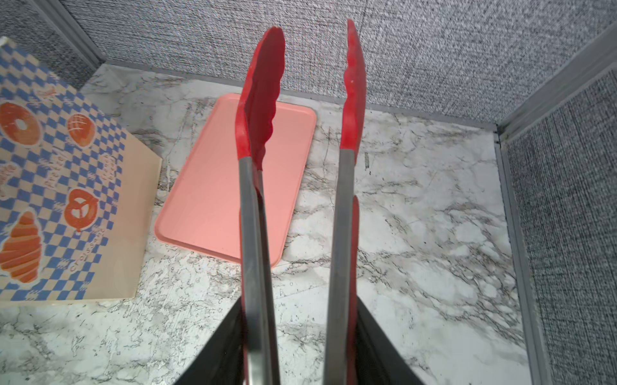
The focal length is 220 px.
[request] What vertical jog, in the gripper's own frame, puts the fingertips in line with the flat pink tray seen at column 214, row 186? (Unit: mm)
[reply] down 130
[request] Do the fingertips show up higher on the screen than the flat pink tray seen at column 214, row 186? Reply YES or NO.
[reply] NO
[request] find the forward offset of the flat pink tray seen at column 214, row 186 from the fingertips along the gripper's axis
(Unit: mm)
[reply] 366
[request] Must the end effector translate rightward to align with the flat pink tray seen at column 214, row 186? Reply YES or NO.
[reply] NO
